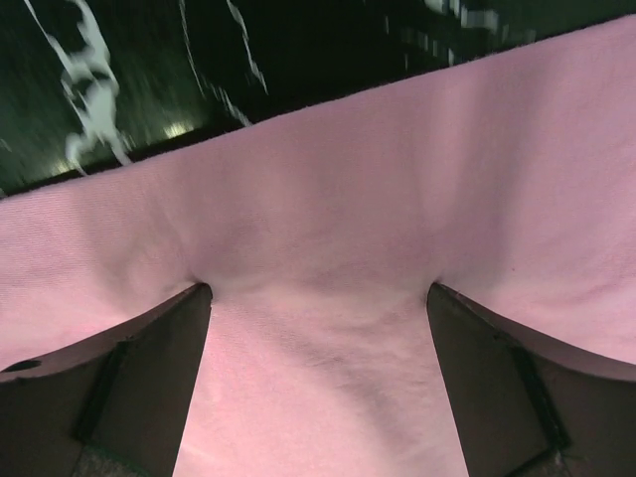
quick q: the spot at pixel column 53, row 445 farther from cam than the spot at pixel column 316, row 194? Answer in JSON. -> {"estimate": false}
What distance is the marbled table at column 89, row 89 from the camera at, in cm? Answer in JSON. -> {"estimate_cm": 11.2}
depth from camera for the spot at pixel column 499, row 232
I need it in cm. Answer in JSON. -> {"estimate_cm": 13.5}
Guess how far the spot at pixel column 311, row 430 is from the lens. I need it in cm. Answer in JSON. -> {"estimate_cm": 19.2}
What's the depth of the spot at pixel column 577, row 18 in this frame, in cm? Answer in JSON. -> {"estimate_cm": 10.2}
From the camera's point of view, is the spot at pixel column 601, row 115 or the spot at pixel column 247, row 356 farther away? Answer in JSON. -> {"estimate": "spot at pixel column 247, row 356"}
